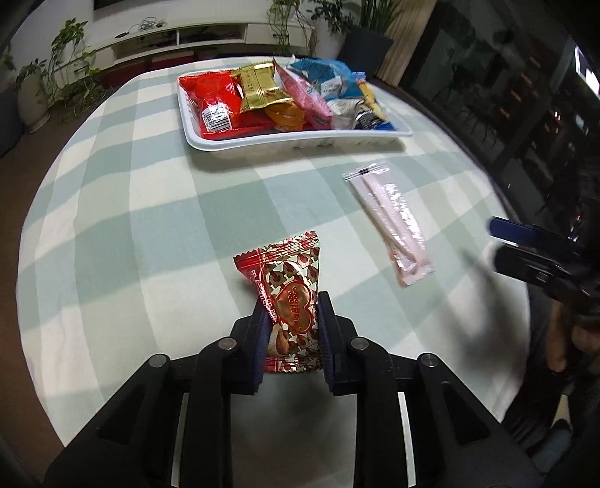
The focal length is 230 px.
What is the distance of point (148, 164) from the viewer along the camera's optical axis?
171 mm

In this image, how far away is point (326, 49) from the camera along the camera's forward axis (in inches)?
63.19

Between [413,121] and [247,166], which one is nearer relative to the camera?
[247,166]

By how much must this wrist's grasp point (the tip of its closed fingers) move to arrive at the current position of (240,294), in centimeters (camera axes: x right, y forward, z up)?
(-3.2, 0.6, 0.2)

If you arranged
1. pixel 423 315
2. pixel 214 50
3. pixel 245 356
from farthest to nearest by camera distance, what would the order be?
pixel 214 50
pixel 423 315
pixel 245 356

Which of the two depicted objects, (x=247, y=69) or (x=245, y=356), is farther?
(x=247, y=69)

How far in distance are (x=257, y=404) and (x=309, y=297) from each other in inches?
2.78

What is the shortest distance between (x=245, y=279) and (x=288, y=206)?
0.227 ft

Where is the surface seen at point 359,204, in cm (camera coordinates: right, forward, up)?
(5.9, 20.0, 3.3)

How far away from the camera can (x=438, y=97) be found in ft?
6.891

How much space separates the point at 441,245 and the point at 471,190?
0.171m

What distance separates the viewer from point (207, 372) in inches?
2.37

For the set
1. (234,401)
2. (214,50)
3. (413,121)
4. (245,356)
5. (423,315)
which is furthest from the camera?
(214,50)

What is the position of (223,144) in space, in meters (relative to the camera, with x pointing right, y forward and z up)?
(-0.058, 0.172, 0.080)

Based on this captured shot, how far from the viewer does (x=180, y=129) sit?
0.668ft

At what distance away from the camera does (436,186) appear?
0.261m

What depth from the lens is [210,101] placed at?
20.2cm

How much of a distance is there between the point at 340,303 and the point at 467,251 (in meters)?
0.175

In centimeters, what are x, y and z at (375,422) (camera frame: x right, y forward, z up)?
(2.1, 4.3, -4.6)

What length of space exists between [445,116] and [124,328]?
3166 millimetres

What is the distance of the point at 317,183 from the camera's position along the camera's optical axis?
0.656 ft

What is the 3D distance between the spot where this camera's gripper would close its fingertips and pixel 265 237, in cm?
5.3

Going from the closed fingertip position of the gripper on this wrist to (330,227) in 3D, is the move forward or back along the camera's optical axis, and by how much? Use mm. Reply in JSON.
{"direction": "forward", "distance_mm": 51}

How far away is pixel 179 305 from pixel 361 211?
0.532ft

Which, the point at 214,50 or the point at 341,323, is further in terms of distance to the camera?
the point at 214,50

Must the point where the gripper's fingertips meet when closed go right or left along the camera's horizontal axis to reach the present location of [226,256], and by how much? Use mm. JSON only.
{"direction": "left", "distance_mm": 44}

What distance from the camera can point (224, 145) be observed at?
0.568 feet
